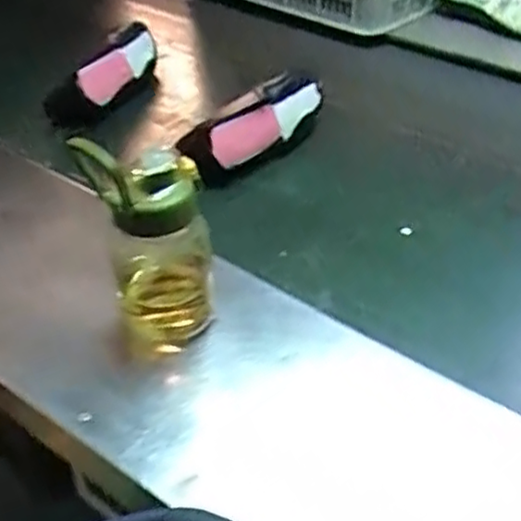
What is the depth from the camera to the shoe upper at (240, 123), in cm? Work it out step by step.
Edges: (195, 166), (323, 90)
Real span across the line of sight ≈ 20.2 cm
Apparent span = √((323 - 195)² + (166 - 90)²) = 149 px
Focal length ≈ 690 px
Depth = focal length × real span / apparent span = 690 × 20.2 / 149 = 93.5 cm
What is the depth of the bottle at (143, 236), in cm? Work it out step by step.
Edges: (87, 139), (158, 353)
Real span across the line of sight ≈ 19.7 cm
Apparent span = √((158 - 87)² + (353 - 139)²) = 225 px
Depth = focal length × real span / apparent span = 690 × 19.7 / 225 = 60.4 cm
